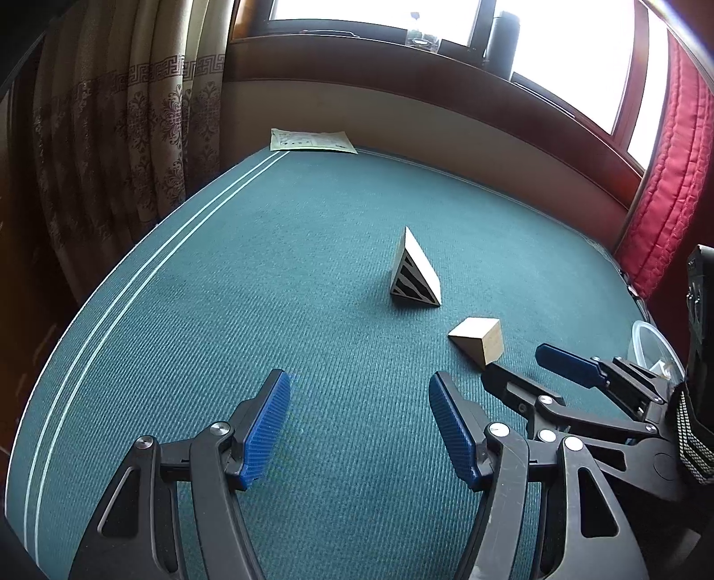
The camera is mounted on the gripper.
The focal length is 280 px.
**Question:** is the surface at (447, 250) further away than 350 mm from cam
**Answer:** no

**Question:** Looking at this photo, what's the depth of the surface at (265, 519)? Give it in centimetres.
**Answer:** In camera coordinates, the surface at (265, 519) has a depth of 8.9 cm.

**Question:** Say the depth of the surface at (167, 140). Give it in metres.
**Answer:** Relative to the camera, the surface at (167, 140) sits at a depth of 0.392 m.

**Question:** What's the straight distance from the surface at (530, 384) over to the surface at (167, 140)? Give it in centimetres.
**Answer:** The direct distance between the surface at (530, 384) and the surface at (167, 140) works out to 66.9 cm.

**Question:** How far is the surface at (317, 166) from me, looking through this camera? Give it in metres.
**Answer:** From the viewpoint of this photo, the surface at (317, 166) is 0.348 m away.

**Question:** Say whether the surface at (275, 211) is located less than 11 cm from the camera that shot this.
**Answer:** no

